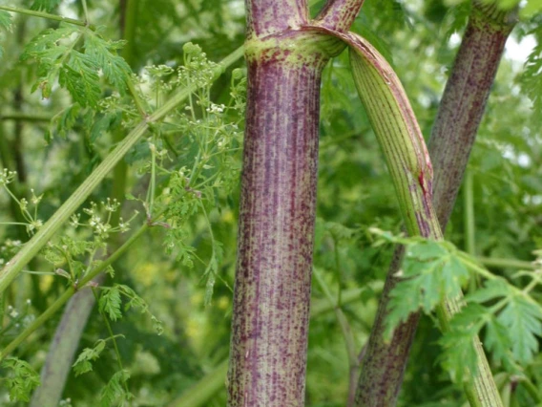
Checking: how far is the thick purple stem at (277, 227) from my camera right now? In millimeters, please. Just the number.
441

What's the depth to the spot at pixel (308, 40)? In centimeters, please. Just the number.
44.9

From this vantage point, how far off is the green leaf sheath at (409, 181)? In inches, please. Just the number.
17.6

